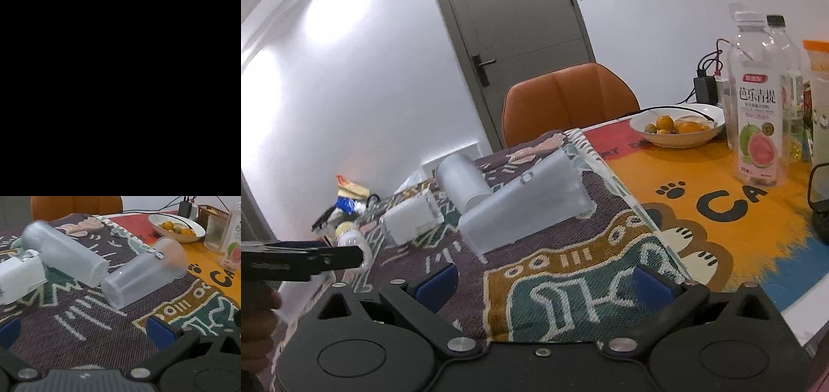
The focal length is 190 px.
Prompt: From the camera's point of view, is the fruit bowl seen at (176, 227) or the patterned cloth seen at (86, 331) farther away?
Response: the fruit bowl

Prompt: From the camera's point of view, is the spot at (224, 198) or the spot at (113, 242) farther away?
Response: the spot at (224, 198)

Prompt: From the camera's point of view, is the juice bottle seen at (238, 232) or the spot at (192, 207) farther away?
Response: the spot at (192, 207)

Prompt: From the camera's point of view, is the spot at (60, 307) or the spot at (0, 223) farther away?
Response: the spot at (0, 223)

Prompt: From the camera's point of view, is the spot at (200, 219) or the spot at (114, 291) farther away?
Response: the spot at (200, 219)

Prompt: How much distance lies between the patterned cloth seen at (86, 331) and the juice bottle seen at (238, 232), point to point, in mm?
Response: 429 mm

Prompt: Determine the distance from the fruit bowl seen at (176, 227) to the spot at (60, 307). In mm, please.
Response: 471 mm

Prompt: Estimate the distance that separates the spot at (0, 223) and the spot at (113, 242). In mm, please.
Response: 1420 mm

